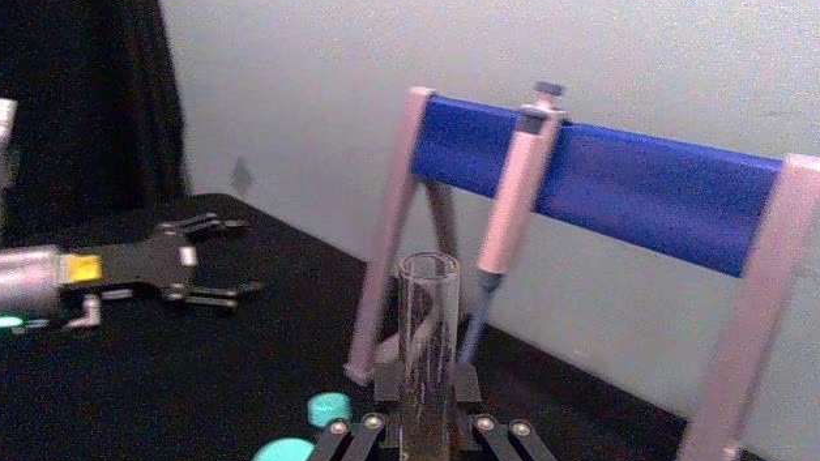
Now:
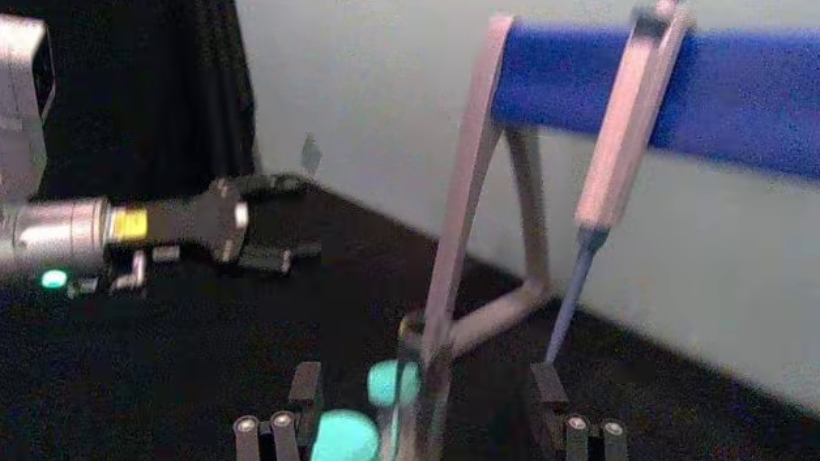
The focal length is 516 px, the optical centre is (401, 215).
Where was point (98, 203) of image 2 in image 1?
[51, 251]
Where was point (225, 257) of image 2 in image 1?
[174, 297]
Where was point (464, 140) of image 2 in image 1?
[388, 191]
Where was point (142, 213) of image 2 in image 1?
[94, 259]
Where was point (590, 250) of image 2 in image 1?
[489, 290]
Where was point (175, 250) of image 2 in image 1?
[126, 292]
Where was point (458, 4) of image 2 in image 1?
[383, 58]
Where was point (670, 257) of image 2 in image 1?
[559, 286]
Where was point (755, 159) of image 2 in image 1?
[607, 228]
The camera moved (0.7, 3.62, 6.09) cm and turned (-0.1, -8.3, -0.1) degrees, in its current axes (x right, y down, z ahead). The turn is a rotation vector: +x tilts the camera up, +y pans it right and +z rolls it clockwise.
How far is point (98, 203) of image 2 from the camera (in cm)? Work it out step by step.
In image 1: (51, 251)
Lens distortion: small
Without the rotation = (51, 251) rotated by (0.1, 8.3, 0.1) degrees = (151, 247)
Disparity in x = 151 - 98 = 53 px
Pixels from centre = 151 - 401 = -250 px
Depth = (focal length × move right - pixels from centre × move ahead) / disparity = (516 × 0.7 - (-250) × 6.09) / 53 = (361.2 - (-1522.5)) / 53 = 1883.7 / 53 = 35.5 cm
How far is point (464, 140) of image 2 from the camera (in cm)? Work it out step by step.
In image 1: (388, 191)
Lens distortion: small
Without the rotation = (388, 191) rotated by (0.1, 8.3, 0.1) degrees = (463, 190)
Disparity in y = 190 - 140 = 50 px
Pixels from centre = 190 - 215 = -25 px
Depth = (focal length × move down - pixels from centre × move ahead) / disparity = (516 × 3.62 - (-25) × 6.09) / 50 = (1867.92 - (-152.25)) / 50 = 2020.17 / 50 = 40.4 cm
